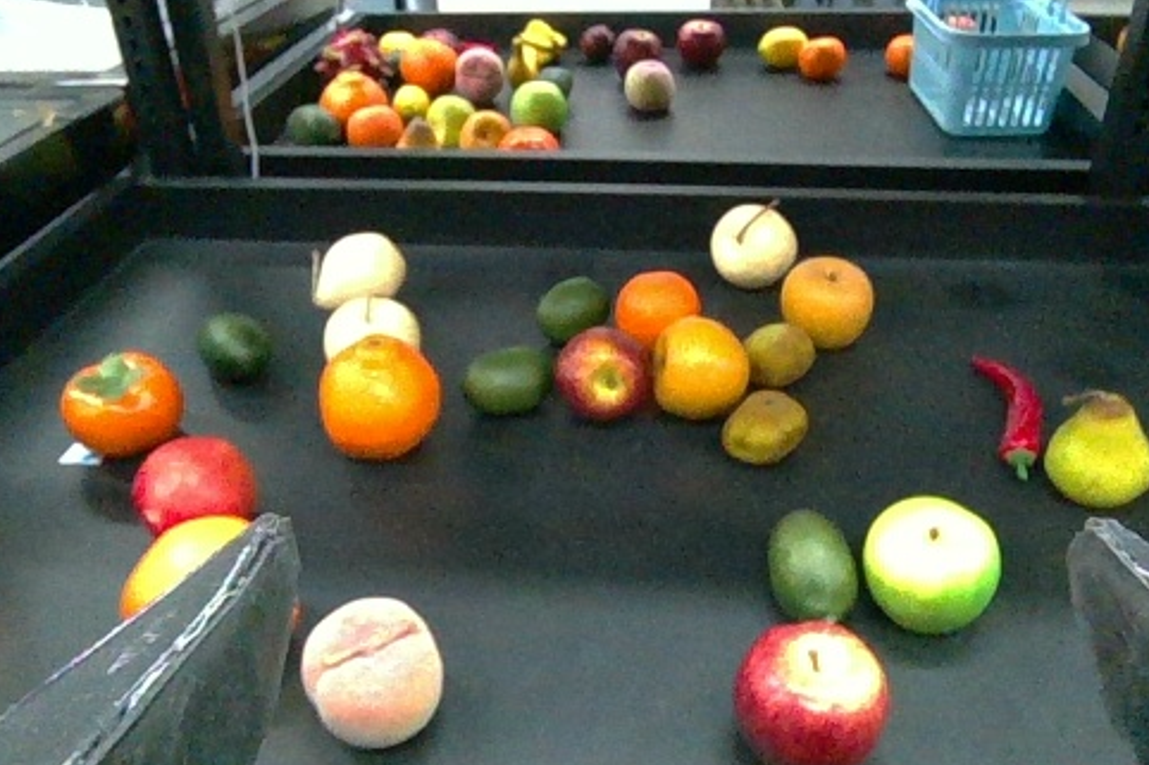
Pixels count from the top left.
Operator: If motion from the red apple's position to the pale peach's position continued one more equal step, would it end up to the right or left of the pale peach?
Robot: Left
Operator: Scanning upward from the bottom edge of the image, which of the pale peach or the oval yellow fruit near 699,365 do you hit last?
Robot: The oval yellow fruit
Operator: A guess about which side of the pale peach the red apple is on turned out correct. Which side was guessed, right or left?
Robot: Right
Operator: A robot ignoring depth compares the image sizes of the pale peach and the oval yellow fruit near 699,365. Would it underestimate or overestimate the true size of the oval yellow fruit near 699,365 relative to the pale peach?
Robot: Underestimate
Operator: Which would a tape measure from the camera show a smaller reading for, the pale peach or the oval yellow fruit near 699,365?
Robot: The pale peach
